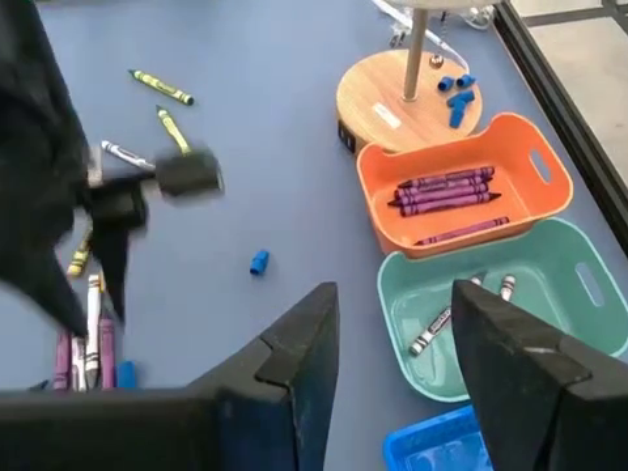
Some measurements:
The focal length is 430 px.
[INFO] which farther pixel (266,220) or pixel (196,186): pixel (266,220)
[INFO] pixel (38,264) depth value: 23.6 centimetres
[INFO] pixel (266,220) ↔ pixel (100,185) distance: 16.3 centimetres
[INFO] camera depth of pixel (462,156): 37.6 centimetres
[INFO] sensor-to-pixel (101,187) distance: 23.8 centimetres
[INFO] depth excess of pixel (301,113) over pixel (100,185): 20.7 centimetres
[INFO] measured distance pixel (101,187) to pixel (462,156): 28.8 centimetres
